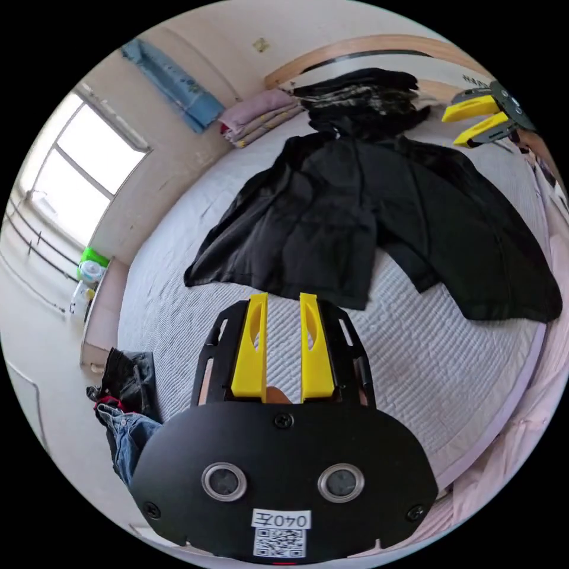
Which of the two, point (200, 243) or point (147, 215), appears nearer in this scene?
point (200, 243)

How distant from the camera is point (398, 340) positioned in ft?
0.639

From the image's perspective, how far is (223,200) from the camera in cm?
74.0

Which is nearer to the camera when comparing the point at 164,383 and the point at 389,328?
the point at 389,328

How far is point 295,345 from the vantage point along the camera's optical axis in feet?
0.862

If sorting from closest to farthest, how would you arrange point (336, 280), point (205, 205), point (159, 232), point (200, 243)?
point (336, 280), point (200, 243), point (205, 205), point (159, 232)

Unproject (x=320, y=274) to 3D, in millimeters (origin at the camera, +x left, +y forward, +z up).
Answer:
(-58, 292, 28)

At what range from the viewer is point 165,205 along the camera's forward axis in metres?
1.547

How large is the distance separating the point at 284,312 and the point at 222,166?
1.612 m

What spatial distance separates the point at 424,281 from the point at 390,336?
99 mm

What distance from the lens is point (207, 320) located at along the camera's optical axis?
0.400m

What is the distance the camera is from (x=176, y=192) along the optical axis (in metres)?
1.534

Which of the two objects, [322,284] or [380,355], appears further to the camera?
[322,284]

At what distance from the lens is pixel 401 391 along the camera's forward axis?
0.542 feet

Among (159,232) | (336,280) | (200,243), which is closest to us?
(336,280)

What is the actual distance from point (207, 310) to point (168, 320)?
0.247 metres

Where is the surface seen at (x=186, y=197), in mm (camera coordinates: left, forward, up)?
(998, 1317, 906)

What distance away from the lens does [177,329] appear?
460 mm

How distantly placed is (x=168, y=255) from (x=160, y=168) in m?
1.502

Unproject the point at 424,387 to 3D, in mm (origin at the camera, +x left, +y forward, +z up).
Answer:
(-180, 153, -129)

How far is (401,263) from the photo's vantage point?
230 mm

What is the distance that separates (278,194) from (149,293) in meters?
0.876

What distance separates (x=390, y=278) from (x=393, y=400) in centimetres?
17.9
